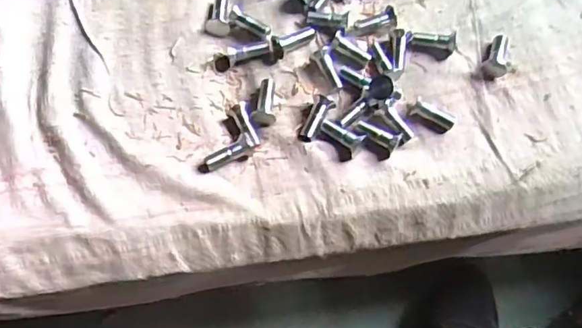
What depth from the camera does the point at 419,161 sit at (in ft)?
1.374

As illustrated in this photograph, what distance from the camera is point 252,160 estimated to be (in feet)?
1.351

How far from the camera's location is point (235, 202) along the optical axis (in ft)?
1.284

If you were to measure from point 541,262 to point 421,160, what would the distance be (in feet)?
1.267

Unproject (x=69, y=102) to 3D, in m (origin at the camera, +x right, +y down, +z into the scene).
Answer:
(-0.173, -0.048, 0.417)

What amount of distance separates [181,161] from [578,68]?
0.342 metres

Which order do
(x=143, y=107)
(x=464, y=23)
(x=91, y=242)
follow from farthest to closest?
(x=464, y=23), (x=143, y=107), (x=91, y=242)

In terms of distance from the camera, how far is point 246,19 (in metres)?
0.446

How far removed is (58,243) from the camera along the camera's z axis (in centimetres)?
37.5

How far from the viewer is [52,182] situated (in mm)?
394

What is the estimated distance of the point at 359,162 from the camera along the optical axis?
41.1 centimetres

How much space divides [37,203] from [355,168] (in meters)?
0.236

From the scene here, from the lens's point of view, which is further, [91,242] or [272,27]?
[272,27]

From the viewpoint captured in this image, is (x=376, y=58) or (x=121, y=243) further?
(x=376, y=58)

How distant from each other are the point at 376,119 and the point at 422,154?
1.76 inches

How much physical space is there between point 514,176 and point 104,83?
33.1 centimetres

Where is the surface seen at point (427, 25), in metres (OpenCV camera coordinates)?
(0.118, -0.120, 0.470)

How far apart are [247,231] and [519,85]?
257 mm

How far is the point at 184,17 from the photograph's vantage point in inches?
17.89

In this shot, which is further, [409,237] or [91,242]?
[409,237]

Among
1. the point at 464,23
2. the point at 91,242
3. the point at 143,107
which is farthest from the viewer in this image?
the point at 464,23

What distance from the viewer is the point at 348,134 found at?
0.408 meters

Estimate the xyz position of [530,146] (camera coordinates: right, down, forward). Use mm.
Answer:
(189, -14, 429)
